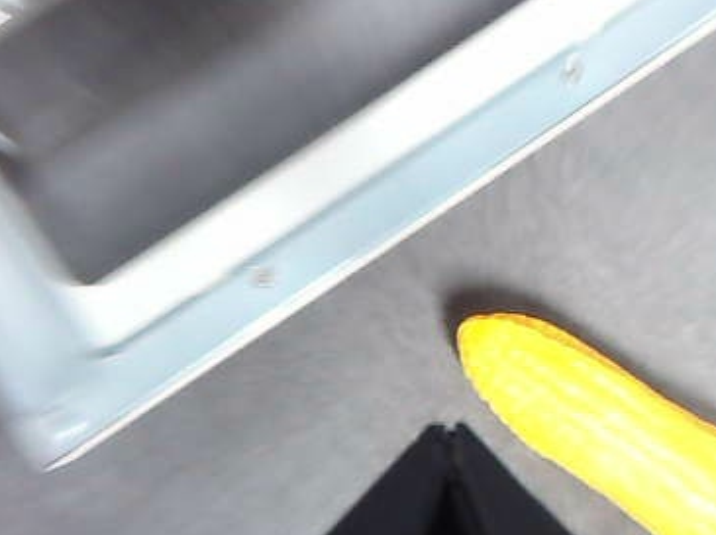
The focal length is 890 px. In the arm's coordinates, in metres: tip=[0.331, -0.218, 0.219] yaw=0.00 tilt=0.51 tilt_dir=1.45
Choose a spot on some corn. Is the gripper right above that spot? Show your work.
Corn: pixel (699, 486)
Where the gripper would land: (414, 434)
Offset right in the image: about 0.095 m
Offset up in the image: about -0.017 m
Image right, in the arm's axes = (cos(yaw), sin(yaw)) = (cos(0.00), sin(0.00)) = (1.000, 0.000)
Image up, in the arm's axes = (-sin(yaw), cos(yaw)) = (0.000, 1.000)
Move = offset right * image right + offset up * image up = 0.095 * (1.000, 0.000) + (-0.017) * (0.000, 1.000) = (0.095, -0.017) m
Target = tip + move = (0.331, -0.218) + (0.095, -0.017) = (0.426, -0.235) m
Distance to move = sqrt(0.095^2 + (-0.017)^2) = 0.097 m
Lined up (within 0.02 m)? 0.097 >= 0.02, so no
